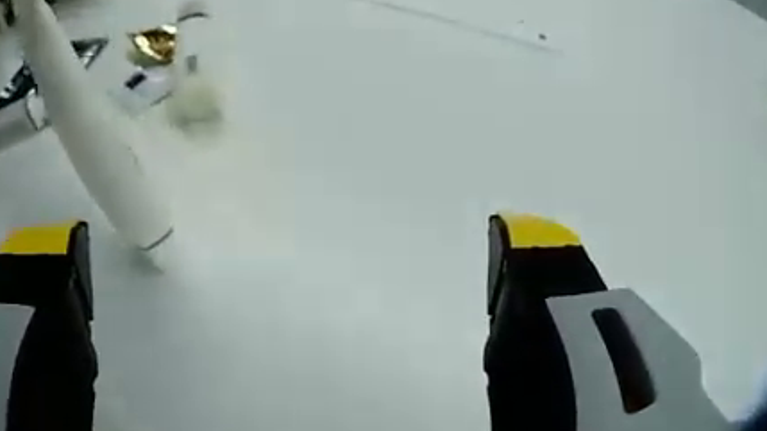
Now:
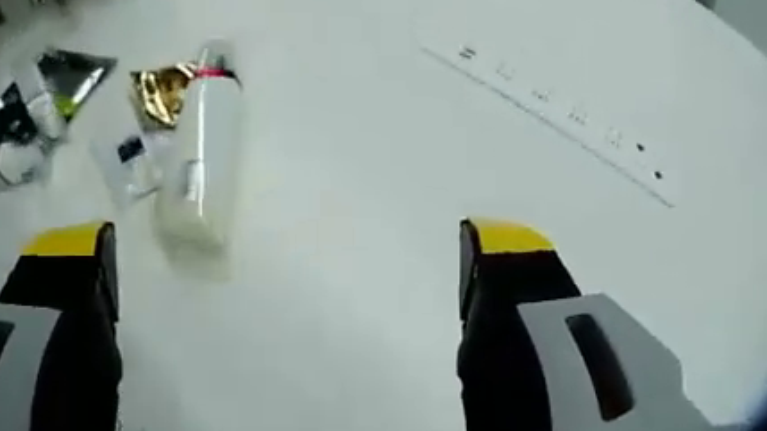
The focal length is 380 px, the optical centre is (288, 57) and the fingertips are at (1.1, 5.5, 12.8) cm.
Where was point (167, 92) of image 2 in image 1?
[156, 43]
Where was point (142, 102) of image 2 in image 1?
[138, 53]
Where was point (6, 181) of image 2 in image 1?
[34, 125]
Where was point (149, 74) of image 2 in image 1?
[140, 35]
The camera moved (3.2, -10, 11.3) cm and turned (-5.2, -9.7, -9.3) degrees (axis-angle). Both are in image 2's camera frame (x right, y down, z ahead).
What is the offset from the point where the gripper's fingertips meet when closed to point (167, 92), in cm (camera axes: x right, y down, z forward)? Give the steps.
Match in image 1: (156, 43)
Lens distortion: small
Without the rotation = (156, 43) rotated by (5.2, 9.7, 9.3) degrees = (230, -6)
Parallax in y = -6 - 92 = -98 px
Pixels from centre = -6 - 57 = -63 px
Depth = (focal length × move down - pixels from centre × move ahead) / parallax = (380 × (-10) - (-63) × 11.3) / (-98) = (-3800 - (-711.9)) / (-98) = -3088.1 / (-98) = 31.5 cm
Right of the camera ≈ -10.4 cm
Down from the camera ≈ 3.0 cm
Offset = (right, down, depth) - fingertips = (-10.4, 3.0, 31.5) - (1.1, 5.5, 12.8) = (-11.5, -2.5, 18.7) cm
Would the fingertips close on that exact spot? no
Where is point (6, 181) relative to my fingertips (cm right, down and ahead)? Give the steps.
Match in image 1: (34, 125)
Lens distortion: too large to triangulate
Estimated depth ≈ 23.6 cm
Right of the camera ≈ -23.2 cm
Down from the camera ≈ 10.2 cm
Offset = (right, down, depth) - fingertips = (-23.2, 10.2, 23.6) - (1.1, 5.5, 12.8) = (-24.3, 4.7, 10.8) cm
Would the fingertips close on that exact spot? no
